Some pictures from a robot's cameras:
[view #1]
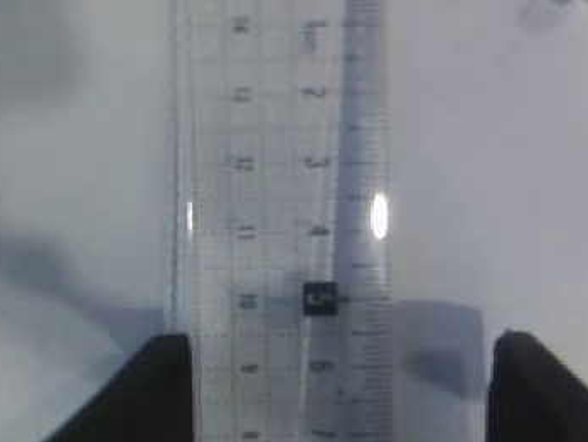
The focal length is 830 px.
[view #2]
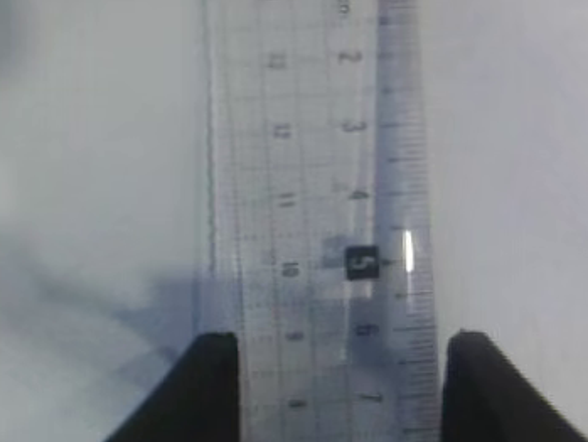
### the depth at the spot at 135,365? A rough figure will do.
Along the camera's viewing axis, the spot at 135,365 is 13 centimeters out.

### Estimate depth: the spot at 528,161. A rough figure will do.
By my estimate, the spot at 528,161 is 12 centimeters from the camera.

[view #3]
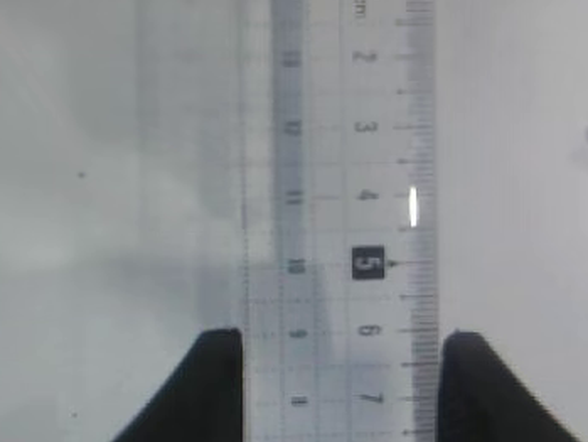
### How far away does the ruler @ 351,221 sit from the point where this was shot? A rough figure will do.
Relative to the camera, the ruler @ 351,221 sits at a depth of 16 centimeters.

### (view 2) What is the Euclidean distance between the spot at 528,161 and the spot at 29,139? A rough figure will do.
Going straight from the spot at 528,161 to the spot at 29,139 covers 7 centimeters.

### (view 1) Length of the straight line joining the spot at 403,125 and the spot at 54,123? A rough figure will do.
Taking depth into account, the spot at 403,125 and the spot at 54,123 are 5 centimeters apart.

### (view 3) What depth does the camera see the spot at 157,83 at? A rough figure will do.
The distance between the lens and the spot at 157,83 is 15 centimeters.

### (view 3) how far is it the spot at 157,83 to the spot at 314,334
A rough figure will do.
The spot at 314,334 lies at a distance from the spot at 157,83 of about 6 centimeters.

